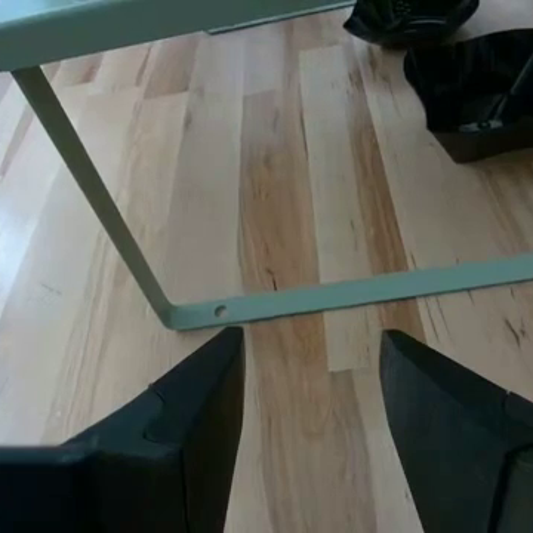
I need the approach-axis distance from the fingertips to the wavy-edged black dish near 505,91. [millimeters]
About 223 mm.
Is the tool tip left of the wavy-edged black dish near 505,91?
Yes.
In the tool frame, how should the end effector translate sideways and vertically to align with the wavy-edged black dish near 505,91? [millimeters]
Right by 132 mm and up by 60 mm.
